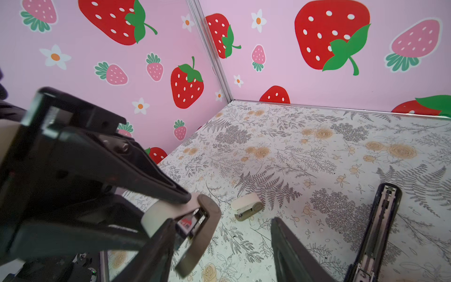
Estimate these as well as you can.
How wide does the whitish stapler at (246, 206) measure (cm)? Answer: 5.9cm.
